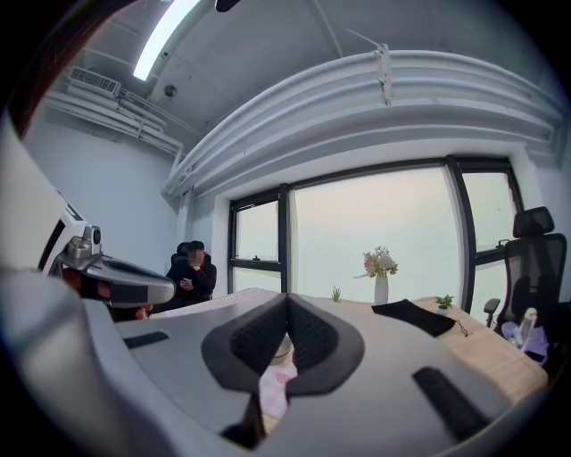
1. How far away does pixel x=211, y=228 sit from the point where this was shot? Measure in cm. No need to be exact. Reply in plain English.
Looking through the camera, pixel x=211, y=228 is about 164 centimeters away.
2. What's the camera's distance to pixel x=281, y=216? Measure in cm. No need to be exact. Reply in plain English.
The camera is separated from pixel x=281, y=216 by 142 centimeters.
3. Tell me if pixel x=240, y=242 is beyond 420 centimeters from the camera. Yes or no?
No.
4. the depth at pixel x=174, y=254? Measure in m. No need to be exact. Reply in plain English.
Pixel x=174, y=254 has a depth from the camera of 1.40 meters.
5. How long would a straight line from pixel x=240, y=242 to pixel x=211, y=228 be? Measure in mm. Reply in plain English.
The 3D distance between pixel x=240, y=242 and pixel x=211, y=228 comes to 435 millimeters.
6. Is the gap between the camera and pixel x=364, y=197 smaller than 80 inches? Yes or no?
Yes.
